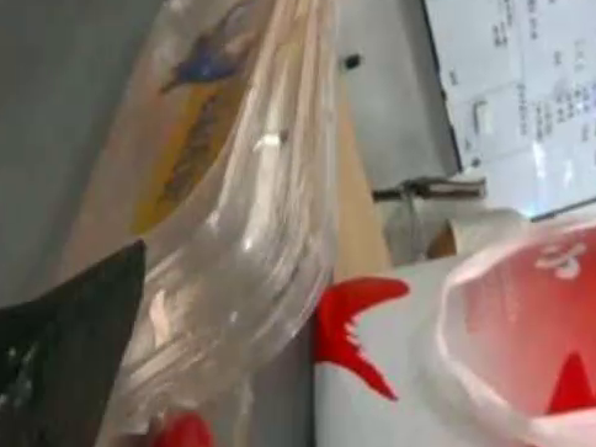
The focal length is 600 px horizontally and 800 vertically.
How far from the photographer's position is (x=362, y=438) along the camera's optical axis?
1.240 feet

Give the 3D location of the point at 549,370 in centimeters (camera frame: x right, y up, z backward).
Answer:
(13.9, -6.0, -31.6)

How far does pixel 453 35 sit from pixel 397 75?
50.5cm

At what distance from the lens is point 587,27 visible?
2796 millimetres

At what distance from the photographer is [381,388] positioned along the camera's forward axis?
387mm

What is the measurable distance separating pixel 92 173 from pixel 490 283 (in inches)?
9.67

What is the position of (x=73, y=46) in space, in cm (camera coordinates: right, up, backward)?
(-9.1, 5.4, -25.4)

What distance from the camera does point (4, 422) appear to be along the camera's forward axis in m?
0.083

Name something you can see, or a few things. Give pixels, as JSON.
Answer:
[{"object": "clamshell", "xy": [244, 200]}]

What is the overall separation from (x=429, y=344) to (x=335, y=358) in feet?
0.260

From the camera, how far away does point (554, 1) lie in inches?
109.07

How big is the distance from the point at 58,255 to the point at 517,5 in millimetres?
2951

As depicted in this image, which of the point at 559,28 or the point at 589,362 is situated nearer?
the point at 589,362

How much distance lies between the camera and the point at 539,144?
315.1 cm

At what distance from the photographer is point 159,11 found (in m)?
0.327

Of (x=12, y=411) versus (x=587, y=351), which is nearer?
(x=12, y=411)

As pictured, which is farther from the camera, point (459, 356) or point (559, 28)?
point (559, 28)

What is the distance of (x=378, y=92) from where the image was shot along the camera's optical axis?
11.395 feet
